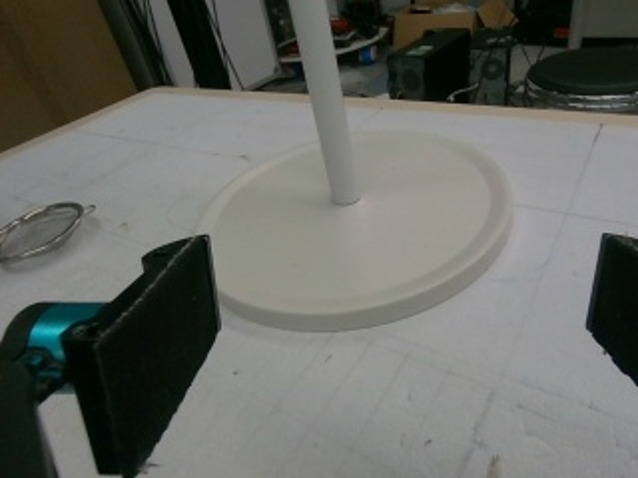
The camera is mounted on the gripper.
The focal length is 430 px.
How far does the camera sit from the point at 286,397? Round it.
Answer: Relative to the camera, the point at 286,397 sits at a depth of 19 centimeters.
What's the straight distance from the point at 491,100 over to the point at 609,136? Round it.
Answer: The 3D distance between the point at 491,100 and the point at 609,136 comes to 148 centimeters.
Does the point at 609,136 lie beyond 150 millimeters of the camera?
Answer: yes
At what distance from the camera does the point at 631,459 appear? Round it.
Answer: The point at 631,459 sits 14 centimeters from the camera.
